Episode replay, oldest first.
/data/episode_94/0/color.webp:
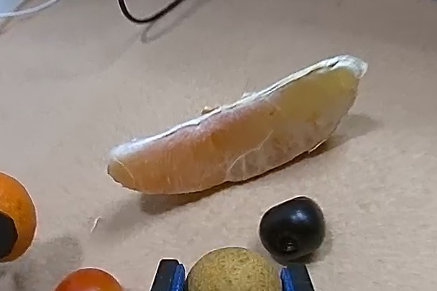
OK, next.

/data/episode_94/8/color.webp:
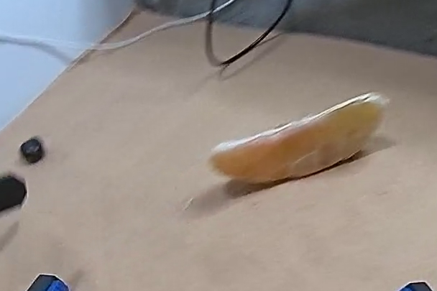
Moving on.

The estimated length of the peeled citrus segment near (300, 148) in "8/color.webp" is 0.104 metres.
